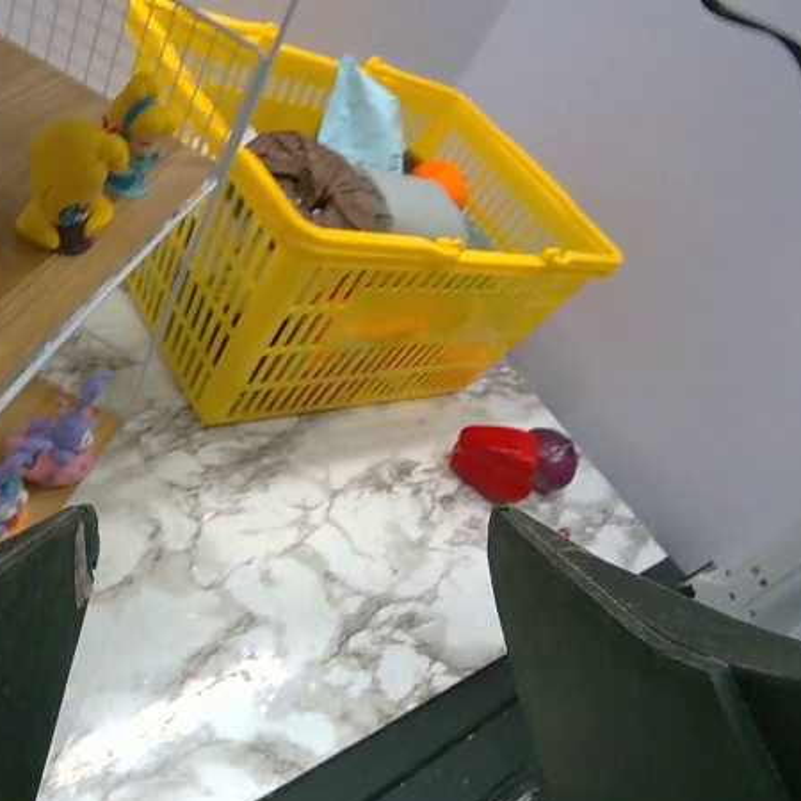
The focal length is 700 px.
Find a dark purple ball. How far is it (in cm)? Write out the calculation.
Position in the image: (550, 456)
Endpoints: (552, 430), (558, 490)
Size in pixels = √((558 − 552)² + (490 − 430)²) = 60 px
Real size ≈ 6.9 cm
Distance = focal length × real size ÷ size in pixels = 700 × 6.9 ÷ 60 = 80.5 cm
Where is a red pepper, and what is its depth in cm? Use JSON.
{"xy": [497, 463], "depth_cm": 72.8}
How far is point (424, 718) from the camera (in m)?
0.544
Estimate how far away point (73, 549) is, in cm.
13.7
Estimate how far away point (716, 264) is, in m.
0.808
